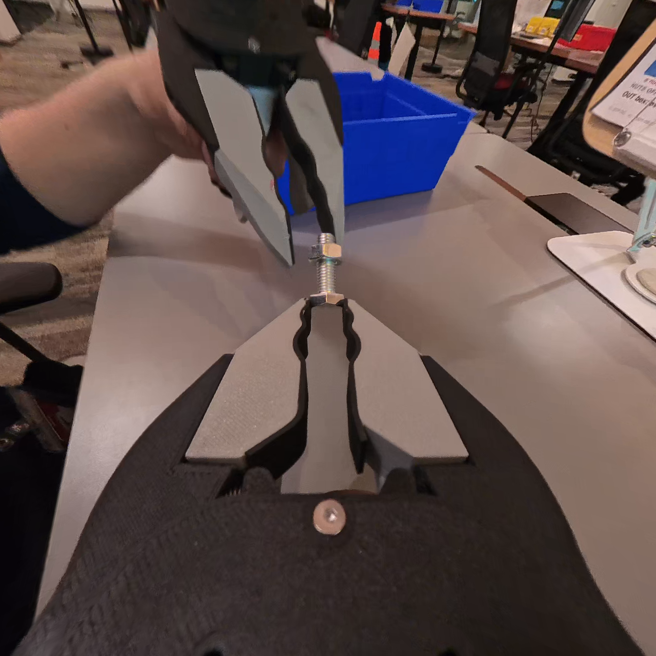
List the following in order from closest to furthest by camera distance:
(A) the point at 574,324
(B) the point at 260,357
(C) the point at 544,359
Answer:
(B) the point at 260,357 < (C) the point at 544,359 < (A) the point at 574,324

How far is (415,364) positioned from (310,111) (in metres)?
0.155

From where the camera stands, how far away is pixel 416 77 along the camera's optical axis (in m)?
4.471

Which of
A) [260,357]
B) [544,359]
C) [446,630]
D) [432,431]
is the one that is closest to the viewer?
[446,630]

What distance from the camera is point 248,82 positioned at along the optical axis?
15.8cm

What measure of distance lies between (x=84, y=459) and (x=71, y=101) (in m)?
0.244

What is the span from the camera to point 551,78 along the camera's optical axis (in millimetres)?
4554

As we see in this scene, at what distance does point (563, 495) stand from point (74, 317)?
1558 millimetres

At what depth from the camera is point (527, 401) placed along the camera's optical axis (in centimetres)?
22.3

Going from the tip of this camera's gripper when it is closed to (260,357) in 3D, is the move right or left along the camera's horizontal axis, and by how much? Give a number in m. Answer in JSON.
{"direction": "left", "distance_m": 0.022}

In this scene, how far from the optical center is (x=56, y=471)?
0.760 feet

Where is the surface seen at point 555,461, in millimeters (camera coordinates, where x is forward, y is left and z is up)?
(196, -161, -95)

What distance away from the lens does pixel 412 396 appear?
7.9 centimetres

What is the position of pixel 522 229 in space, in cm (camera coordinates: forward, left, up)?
(38.9, -27.4, 13.9)

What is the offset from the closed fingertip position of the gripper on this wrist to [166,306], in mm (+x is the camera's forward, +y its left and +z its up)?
(99, 147, 5)

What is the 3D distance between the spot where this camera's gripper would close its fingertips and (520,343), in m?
0.213

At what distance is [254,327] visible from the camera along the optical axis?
0.246 meters

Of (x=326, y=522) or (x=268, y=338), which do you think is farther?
(x=268, y=338)

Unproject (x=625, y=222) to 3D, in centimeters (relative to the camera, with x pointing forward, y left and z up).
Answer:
(43.0, -46.4, 16.5)

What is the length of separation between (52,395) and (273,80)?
1.387ft

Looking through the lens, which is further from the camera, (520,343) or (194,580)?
(520,343)

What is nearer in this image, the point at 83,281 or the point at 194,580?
the point at 194,580

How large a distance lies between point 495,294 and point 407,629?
1.059 feet

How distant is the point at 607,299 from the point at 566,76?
688.5 centimetres

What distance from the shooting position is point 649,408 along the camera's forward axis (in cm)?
22.8

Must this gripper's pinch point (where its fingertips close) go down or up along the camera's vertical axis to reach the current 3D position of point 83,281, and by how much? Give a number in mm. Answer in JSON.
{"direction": "up", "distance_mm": 201}

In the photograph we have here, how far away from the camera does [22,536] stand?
0.204m
